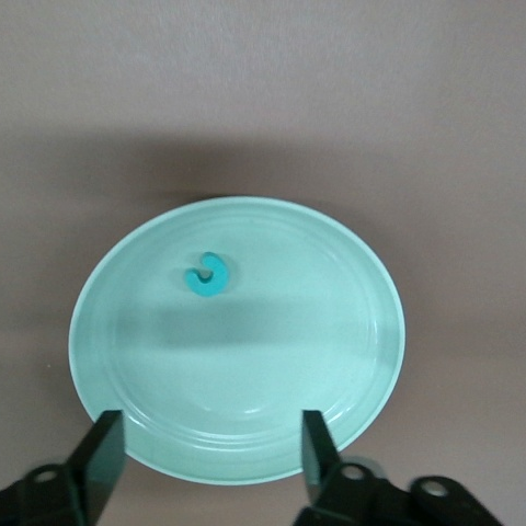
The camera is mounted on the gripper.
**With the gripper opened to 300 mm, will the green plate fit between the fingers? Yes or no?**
yes

